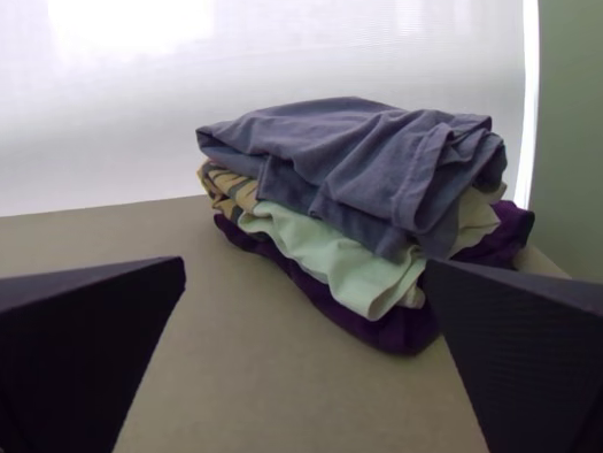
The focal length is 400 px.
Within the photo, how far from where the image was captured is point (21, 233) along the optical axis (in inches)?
18.60

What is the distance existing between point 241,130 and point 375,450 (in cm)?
32.1

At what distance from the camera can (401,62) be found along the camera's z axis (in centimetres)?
59.6

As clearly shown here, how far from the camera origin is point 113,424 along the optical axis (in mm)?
72

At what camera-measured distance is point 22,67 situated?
1.630 feet

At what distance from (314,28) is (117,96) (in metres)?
0.329

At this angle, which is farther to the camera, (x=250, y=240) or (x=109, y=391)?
(x=250, y=240)

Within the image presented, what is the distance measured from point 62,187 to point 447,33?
2.353ft

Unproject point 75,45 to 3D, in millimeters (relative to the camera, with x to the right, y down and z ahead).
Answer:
(-364, -273, 503)

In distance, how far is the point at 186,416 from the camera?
0.223m

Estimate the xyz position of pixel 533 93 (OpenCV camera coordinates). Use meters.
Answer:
(0.453, -0.242, 0.638)

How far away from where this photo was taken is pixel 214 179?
407 mm

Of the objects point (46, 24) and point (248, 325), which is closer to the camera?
point (248, 325)

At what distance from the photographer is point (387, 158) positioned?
292 mm

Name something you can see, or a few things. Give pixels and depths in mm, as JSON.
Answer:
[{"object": "blue garment", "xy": [352, 164], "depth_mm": 304}]

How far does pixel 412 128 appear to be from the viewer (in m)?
0.302

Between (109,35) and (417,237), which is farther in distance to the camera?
(109,35)

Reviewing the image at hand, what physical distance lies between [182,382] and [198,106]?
1.474 feet
